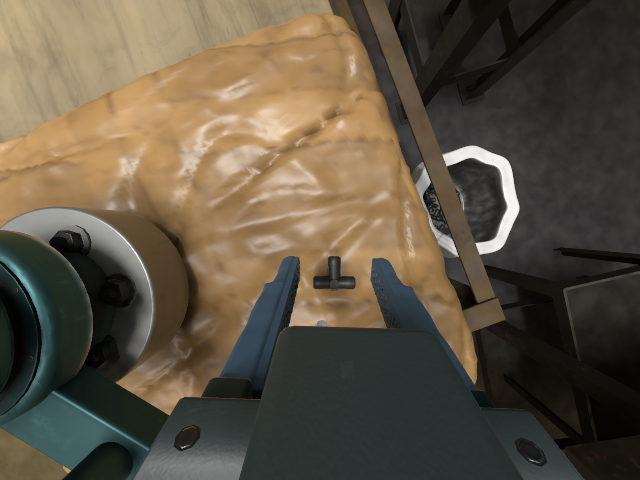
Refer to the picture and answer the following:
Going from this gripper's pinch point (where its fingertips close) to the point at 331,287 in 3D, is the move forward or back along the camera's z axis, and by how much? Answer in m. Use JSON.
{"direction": "forward", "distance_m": 0.045}

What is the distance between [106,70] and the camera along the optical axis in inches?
10.61

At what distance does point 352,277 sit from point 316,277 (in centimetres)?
3.2

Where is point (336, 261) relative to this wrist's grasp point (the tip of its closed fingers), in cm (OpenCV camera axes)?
(0.4, -0.1, 4.4)

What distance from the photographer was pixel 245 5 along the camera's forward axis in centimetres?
26.1

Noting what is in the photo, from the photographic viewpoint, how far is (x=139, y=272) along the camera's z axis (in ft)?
0.597

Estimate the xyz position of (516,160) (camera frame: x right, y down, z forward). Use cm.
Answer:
(51.8, -20.9, 64.2)

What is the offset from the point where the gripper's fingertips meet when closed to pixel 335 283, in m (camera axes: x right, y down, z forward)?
(0.003, 0.018, 0.045)

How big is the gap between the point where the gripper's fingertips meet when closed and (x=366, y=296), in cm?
7.2

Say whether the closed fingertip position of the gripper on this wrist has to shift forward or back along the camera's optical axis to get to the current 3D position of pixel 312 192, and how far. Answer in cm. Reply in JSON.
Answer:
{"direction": "forward", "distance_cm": 4.8}

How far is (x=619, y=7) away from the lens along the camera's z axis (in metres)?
0.614

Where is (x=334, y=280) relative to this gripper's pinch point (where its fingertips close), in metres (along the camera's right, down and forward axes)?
(0.002, 0.016, 0.045)

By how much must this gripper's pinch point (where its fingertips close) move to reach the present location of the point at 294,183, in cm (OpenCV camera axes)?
(-3.3, -7.0, 5.2)

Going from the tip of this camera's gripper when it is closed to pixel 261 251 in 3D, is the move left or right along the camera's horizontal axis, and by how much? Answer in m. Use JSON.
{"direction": "left", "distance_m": 0.064}

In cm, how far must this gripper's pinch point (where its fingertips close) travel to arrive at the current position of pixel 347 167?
9.8

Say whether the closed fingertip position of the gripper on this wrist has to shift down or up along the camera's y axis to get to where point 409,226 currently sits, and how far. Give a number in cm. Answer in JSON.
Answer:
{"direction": "up", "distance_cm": 3.1}

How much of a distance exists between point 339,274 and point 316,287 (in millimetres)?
23

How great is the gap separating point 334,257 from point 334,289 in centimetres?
2.8

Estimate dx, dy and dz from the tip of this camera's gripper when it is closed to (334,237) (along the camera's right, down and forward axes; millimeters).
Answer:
(3, -22, 57)

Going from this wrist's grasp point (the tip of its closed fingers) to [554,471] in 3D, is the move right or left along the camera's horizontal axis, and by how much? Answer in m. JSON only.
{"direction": "right", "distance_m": 0.032}
